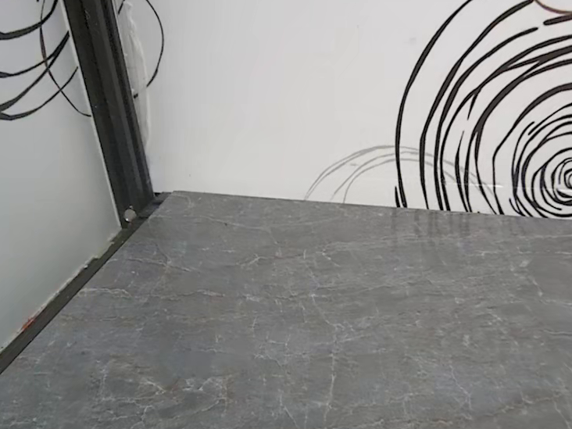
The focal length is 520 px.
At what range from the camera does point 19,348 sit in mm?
352

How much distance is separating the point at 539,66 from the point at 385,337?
0.900ft

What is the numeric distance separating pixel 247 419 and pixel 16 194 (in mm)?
269

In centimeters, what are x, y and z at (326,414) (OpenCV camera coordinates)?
(2.3, 10.3, 27.9)

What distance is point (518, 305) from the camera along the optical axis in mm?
344

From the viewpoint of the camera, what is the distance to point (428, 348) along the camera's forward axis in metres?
0.317

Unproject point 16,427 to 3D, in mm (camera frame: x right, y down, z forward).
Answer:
(-145, 110, 292)

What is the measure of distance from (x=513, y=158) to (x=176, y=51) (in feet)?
1.094

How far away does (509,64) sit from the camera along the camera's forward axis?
1.482 ft

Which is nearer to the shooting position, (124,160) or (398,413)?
(398,413)

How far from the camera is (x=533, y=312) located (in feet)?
1.103

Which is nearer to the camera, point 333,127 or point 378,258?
point 378,258

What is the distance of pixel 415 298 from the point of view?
0.360 metres

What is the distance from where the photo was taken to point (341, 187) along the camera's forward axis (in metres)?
0.530

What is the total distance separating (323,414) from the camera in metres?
0.279

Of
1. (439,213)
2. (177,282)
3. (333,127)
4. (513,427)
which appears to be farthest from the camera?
(333,127)

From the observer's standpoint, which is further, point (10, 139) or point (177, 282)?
point (10, 139)

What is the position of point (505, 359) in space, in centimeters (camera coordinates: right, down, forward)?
(13.4, 8.3, 30.2)

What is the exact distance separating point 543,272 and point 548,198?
130mm

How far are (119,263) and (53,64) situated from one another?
176 millimetres

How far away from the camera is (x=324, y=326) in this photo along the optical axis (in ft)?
1.125

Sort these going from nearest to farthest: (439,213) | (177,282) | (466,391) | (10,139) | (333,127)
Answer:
(466,391)
(177,282)
(10,139)
(439,213)
(333,127)

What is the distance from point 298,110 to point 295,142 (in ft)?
0.098
